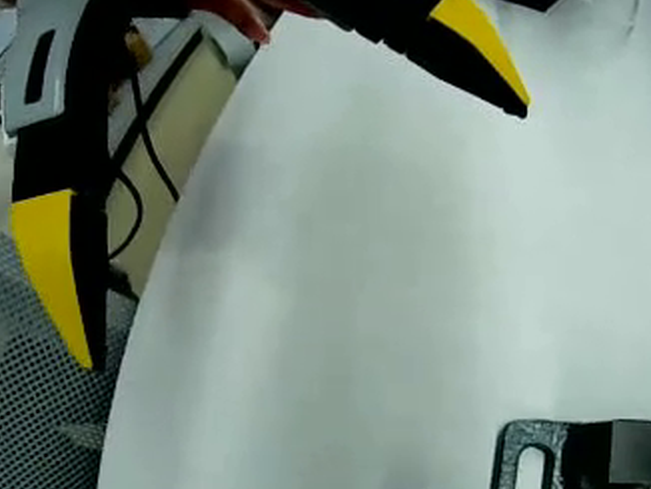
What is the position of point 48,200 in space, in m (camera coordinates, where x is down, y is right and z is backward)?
(-0.014, -0.070, -0.091)

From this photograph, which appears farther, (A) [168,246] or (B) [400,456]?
(A) [168,246]

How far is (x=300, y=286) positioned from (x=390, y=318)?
4.4 centimetres

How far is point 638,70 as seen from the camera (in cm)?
22.4

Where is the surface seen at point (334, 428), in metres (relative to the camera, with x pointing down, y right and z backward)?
(0.072, 0.003, -0.156)

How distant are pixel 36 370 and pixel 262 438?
0.13m

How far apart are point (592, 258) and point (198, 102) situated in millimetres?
1619

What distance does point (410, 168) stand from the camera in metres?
0.21

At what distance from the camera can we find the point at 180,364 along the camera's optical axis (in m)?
0.19

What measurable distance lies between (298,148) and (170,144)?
1.35 meters

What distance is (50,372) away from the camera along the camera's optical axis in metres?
0.18

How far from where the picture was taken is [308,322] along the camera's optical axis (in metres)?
0.18

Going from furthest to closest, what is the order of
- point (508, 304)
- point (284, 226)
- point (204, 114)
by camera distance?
point (204, 114) > point (284, 226) > point (508, 304)

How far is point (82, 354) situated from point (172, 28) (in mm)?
1979

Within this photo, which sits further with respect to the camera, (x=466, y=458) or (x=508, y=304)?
(x=508, y=304)

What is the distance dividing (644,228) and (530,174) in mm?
65

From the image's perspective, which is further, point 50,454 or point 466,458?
point 50,454

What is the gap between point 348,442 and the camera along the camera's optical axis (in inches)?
5.98

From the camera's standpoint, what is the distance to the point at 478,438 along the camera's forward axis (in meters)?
0.14

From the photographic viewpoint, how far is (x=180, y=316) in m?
0.20

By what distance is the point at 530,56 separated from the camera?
0.803 ft

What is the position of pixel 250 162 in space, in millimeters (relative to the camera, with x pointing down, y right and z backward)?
(-48, -44, -242)

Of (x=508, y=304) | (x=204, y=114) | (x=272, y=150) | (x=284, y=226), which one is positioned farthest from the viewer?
(x=204, y=114)
